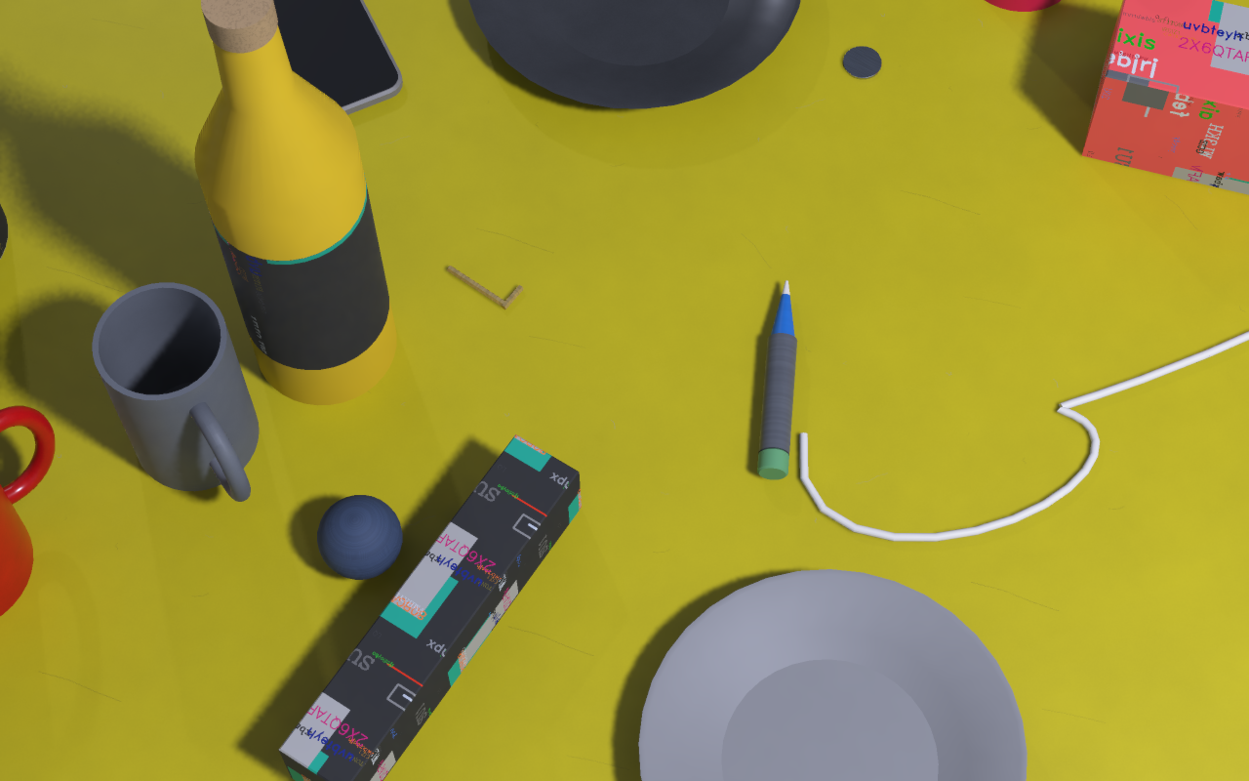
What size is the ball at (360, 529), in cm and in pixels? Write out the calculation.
True size ≈ 4.2 cm
Edges: (360, 495), (360, 579)
Size in pixels = 579 - 495 = 84 px
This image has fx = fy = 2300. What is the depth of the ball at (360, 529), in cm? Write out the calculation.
Distance from the camera = focal length × true size / size in pixels = 2300 × 4.2 / 84 = 115.0 cm
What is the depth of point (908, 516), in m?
1.187
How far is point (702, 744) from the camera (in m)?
1.124
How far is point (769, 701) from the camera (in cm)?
113.8
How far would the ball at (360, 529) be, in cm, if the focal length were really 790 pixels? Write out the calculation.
Distance from the camera = focal length × true size / size in pixels = 790 × 4.2 / 84 = 39.5 cm
